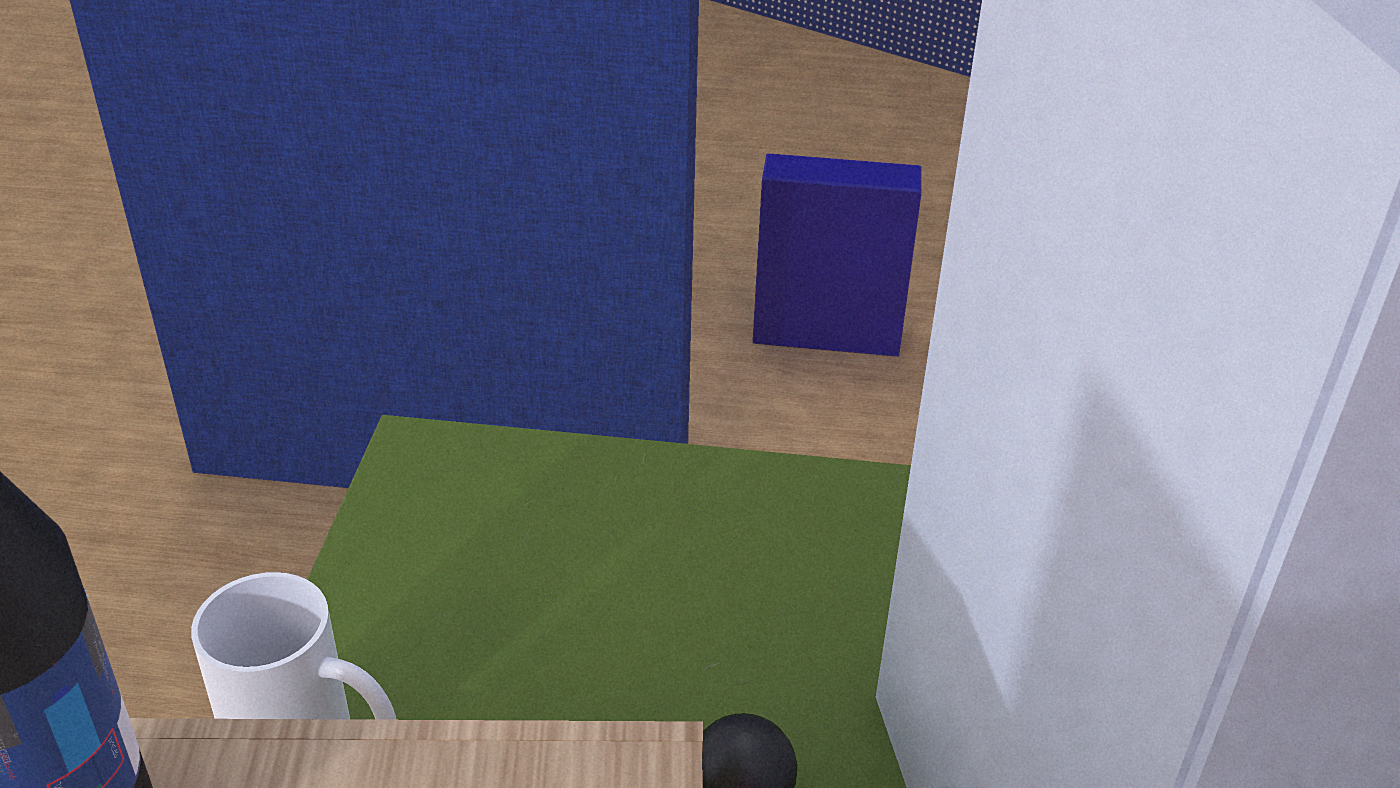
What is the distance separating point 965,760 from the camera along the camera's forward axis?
68.1cm

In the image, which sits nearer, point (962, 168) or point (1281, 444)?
point (1281, 444)

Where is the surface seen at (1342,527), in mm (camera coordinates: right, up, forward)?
(174, -36, 393)

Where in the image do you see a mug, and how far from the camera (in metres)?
(269,635), 0.771 metres

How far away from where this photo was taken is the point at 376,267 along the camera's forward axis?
2040 millimetres

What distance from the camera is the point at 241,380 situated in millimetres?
2202

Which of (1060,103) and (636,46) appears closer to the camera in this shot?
(1060,103)

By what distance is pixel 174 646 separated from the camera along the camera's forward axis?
205.9 cm

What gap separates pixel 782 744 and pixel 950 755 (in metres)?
0.09

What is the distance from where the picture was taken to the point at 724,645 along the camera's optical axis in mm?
863

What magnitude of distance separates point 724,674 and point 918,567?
6.68 inches

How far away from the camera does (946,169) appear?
3160mm

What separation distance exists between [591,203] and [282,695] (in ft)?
4.22

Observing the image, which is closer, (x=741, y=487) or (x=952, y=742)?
(x=952, y=742)

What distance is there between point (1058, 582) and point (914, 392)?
2.02 metres

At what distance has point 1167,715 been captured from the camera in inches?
18.45

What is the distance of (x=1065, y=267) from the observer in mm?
516

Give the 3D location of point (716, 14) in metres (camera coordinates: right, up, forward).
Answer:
(0.043, 0.979, 3.754)
